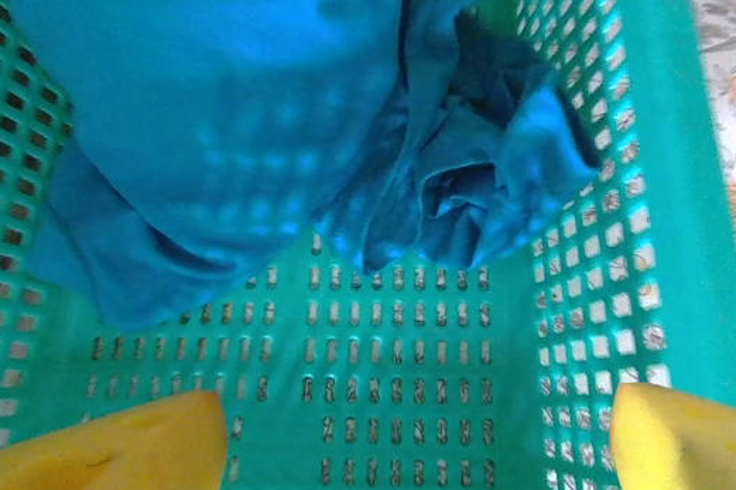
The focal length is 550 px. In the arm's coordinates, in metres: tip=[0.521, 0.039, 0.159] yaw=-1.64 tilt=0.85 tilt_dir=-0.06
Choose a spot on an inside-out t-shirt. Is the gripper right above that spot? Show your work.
Inside-out t-shirt: pixel (235, 60)
Where the gripper would land: (421, 430)
Offset right in the image ≈ -0.060 m
Offset up in the image ≈ 0.114 m
Image right, in the arm's axes = (cos(yaw), sin(yaw)) = (cos(-1.64), sin(-1.64)) = (-0.069, -0.998)
Image up, in the arm's axes = (-sin(yaw), cos(yaw)) = (0.998, -0.069)
Move = offset right × image right + offset up × image up = -0.060 × (-0.069, -0.998) + 0.114 × (0.998, -0.069) = (0.118, 0.052) m
Goal = tip + move = (0.521, 0.039) + (0.118, 0.052) = (0.639, 0.091) m
Length of the move = √(0.118² + 0.052²) = 0.129 m
Lined up (within 0.02 m)? 0.129 ≥ 0.02, so no
